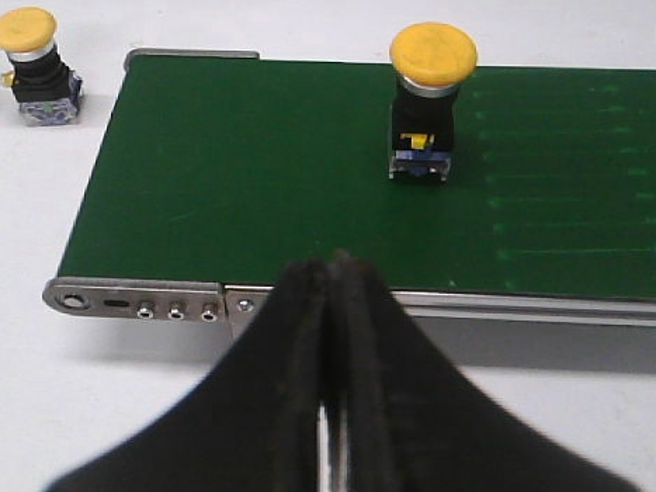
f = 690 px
In image coordinates, must the green conveyor belt seen at 600,184 move up or down to reach the yellow button seen at 434,55?
up
If the yellow button seen at 434,55 were picked up and set down at the green conveyor belt seen at 600,184, which way would it have moved across the image: left or right?
right
So the gripper opens to 5.2cm. Is the yellow button seen at 434,55 too wide for it?
No
